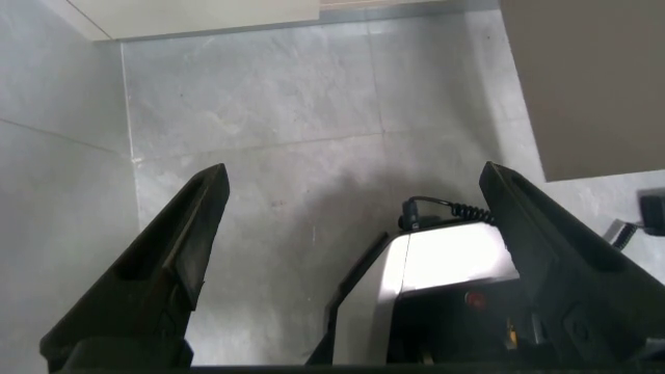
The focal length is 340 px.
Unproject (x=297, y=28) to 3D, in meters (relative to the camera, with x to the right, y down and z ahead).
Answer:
(-0.077, -0.377, 0.781)

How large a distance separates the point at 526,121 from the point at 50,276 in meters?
0.982

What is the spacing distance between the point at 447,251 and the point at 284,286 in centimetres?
39.0

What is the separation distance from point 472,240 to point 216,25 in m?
0.589

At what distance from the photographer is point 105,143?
0.659m

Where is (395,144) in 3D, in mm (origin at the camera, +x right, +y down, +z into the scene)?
(148, -109, 786)

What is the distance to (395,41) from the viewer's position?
2.621 ft

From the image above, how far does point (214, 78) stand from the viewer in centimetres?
76.2

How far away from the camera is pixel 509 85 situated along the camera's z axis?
816mm

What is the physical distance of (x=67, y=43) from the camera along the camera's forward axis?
22.44 inches

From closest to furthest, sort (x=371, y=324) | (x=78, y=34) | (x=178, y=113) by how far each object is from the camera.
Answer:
1. (x=371, y=324)
2. (x=78, y=34)
3. (x=178, y=113)

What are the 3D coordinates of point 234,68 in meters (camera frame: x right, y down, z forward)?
(-0.219, -0.280, 0.766)

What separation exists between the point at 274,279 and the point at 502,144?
24.33 inches

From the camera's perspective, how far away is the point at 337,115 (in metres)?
0.781

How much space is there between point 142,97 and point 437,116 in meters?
0.672

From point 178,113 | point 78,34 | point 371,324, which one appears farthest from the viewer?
point 178,113

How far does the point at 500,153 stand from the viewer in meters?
0.803

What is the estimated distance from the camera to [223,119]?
30.00 inches

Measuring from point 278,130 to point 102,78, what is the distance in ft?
1.177

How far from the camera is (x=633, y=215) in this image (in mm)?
814

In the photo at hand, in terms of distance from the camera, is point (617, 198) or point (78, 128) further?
point (617, 198)

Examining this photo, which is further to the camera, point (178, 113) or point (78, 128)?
point (178, 113)

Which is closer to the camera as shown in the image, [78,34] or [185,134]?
[78,34]
